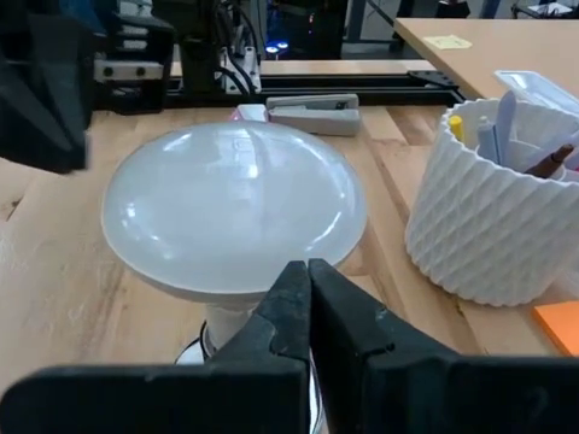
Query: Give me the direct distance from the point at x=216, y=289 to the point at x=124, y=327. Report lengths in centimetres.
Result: 20.0 cm.
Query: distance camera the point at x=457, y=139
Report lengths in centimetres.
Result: 28.8 cm.
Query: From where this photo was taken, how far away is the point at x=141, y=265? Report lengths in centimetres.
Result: 12.1 cm.
